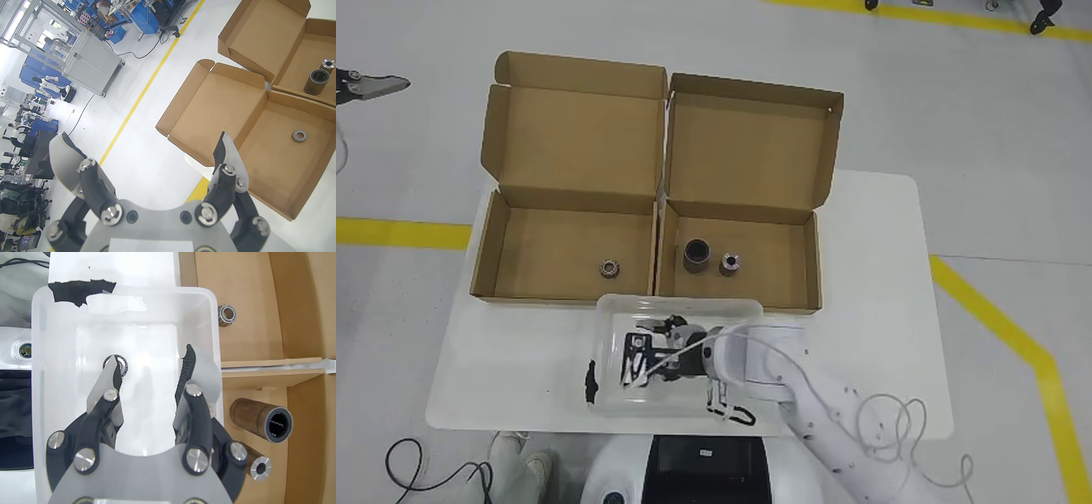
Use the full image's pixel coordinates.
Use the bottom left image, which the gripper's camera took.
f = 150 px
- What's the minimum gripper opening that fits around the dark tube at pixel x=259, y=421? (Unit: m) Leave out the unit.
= 0.047
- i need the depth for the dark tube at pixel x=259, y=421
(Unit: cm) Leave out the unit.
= 19.2
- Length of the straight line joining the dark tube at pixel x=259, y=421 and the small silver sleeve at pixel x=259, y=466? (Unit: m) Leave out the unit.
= 0.077
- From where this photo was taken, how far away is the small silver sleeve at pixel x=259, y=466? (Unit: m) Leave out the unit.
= 0.204
